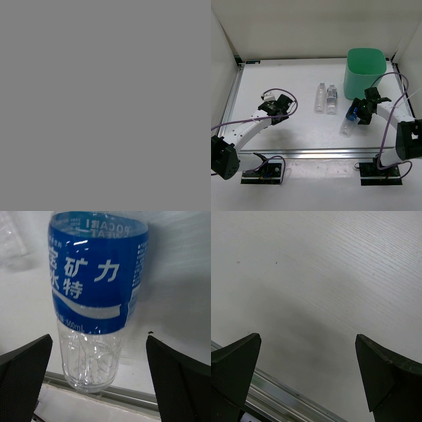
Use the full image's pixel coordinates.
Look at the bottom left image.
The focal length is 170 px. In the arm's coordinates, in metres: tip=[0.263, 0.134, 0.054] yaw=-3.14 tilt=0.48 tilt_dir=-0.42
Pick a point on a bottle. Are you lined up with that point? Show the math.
Bottle: pixel (96, 286)
Going straight down, the gripper lands at: (117, 311)
Offset right in the image: about 0.009 m (measured in the arm's xy plane; from this camera angle, the point appears left of the landing spot)
Offset up in the image: about 0.061 m
Image right, in the arm's axes = (cos(yaw), sin(yaw)) = (cos(-3.14), sin(-3.14)) = (-1.000, -0.002)
Image up, in the arm's axes = (-sin(yaw), cos(yaw)) = (0.002, -1.000)
Move = offset right * image right + offset up * image up = 0.009 * (-1.000, -0.002) + 0.061 * (0.002, -1.000) = (-0.009, -0.061) m
Target = tip + move = (0.263, 0.134) + (-0.009, -0.061) = (0.254, 0.073) m
Length of the move = sqrt((-0.009)^2 + (-0.061)^2) = 0.062 m
Lined up (within 0.02 m)? 0.062 >= 0.02, so no
